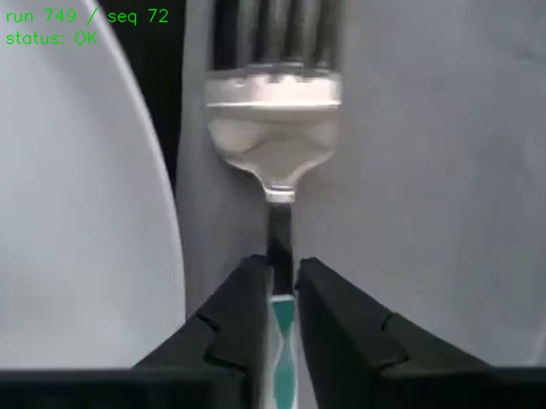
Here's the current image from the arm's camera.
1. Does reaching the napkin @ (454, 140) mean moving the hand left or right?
Right
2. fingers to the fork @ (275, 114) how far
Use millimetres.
About 40 millimetres
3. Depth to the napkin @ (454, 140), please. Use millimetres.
About 123 millimetres
